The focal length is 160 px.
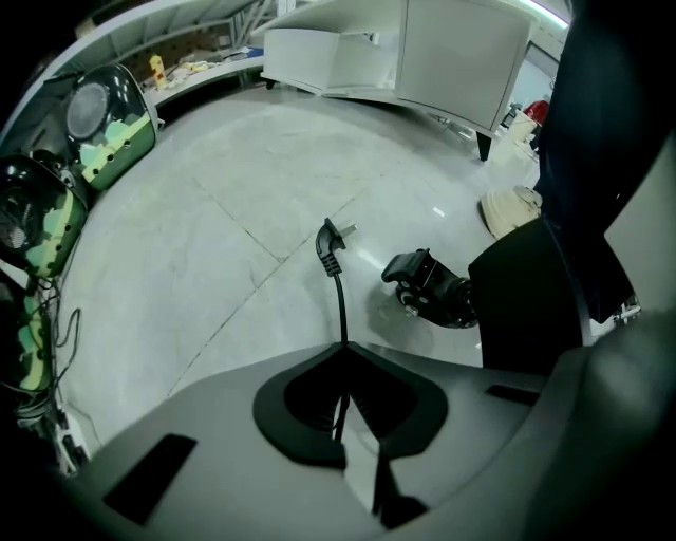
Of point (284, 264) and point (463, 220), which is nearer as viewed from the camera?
point (284, 264)

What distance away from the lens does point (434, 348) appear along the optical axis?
0.127 metres

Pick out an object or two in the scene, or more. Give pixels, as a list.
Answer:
- thin black cable (340, 297)

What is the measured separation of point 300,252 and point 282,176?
124mm

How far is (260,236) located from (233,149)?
0.231 m

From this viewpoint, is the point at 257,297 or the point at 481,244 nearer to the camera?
the point at 257,297

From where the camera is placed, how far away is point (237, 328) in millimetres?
120

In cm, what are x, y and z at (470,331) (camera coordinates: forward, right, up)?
(13.5, 13.9, -6.7)

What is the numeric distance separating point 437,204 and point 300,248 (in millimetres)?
202

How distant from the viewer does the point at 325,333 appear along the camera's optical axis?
0.128 m

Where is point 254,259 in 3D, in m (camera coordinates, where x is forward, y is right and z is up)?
(0.145, -0.084, 0.009)

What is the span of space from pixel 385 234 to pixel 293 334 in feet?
0.448

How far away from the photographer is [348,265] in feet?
0.501

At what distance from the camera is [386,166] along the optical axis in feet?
0.742

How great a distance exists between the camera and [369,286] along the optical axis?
0.147 meters

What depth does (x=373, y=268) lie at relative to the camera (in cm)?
15.4

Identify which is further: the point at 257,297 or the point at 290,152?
the point at 290,152

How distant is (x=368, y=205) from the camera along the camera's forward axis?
18.5 centimetres
